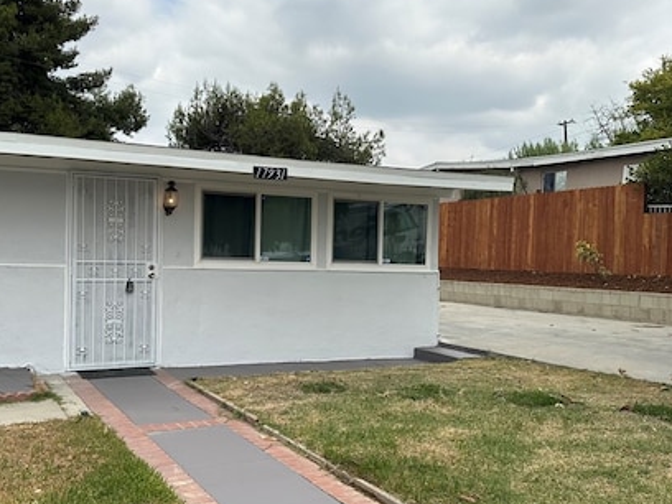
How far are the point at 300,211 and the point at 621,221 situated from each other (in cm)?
874

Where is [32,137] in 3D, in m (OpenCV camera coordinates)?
(-2.92, -1.10, 6.77)

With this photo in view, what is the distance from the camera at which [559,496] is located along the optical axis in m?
4.12

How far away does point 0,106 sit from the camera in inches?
1033

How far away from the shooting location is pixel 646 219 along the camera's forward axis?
1443 centimetres

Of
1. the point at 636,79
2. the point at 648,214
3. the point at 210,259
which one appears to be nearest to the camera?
the point at 210,259

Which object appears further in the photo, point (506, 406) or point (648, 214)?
point (648, 214)

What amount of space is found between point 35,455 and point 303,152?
92.4 ft

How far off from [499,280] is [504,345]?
291 inches

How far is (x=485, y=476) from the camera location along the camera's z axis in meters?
4.43

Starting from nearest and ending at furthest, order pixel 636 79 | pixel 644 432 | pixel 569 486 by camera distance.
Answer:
1. pixel 569 486
2. pixel 644 432
3. pixel 636 79

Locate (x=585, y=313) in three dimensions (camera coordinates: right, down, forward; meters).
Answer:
(5.33, 1.32, 15.20)

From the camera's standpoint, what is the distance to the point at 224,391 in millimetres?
7072

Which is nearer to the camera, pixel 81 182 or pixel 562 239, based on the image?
pixel 81 182

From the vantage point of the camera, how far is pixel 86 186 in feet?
25.6

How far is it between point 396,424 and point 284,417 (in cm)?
97

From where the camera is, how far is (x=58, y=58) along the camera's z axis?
2820 centimetres

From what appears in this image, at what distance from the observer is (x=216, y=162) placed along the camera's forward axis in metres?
7.64

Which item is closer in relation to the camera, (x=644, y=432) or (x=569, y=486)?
(x=569, y=486)

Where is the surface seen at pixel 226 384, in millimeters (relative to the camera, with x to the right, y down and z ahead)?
(-1156, 1398, 7412)

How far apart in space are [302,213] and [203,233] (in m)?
1.34

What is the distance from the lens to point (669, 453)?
504cm

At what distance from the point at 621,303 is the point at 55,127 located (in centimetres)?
2073
